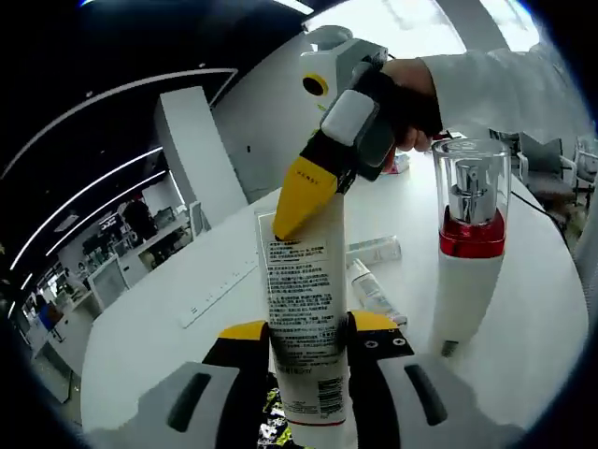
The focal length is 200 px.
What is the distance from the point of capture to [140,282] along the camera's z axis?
60.8 cm

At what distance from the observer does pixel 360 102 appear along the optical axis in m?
0.10

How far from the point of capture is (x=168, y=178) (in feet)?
15.68

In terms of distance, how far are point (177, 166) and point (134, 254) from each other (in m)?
1.37

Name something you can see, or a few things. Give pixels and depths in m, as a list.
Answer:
- white tube [301, 318]: 0.100 m
- pump bottle [470, 251]: 0.067 m

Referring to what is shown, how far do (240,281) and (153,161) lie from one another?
6.05 meters

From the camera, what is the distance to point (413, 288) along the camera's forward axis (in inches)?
7.82

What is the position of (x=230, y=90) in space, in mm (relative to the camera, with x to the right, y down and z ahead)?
(-1279, -2370, 2740)

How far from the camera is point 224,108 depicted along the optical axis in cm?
302.4

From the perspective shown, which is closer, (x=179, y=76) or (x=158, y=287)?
(x=158, y=287)

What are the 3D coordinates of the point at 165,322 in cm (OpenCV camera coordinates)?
(-28.6, 20.4, 30.2)

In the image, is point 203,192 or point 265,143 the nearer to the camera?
point 203,192

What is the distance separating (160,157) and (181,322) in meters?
6.05

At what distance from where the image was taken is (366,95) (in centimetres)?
9.5

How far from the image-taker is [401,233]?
31.0cm

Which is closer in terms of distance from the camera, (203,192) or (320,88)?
(320,88)

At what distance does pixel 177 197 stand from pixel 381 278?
6.17 meters

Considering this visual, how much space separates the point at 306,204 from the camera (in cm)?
10.9
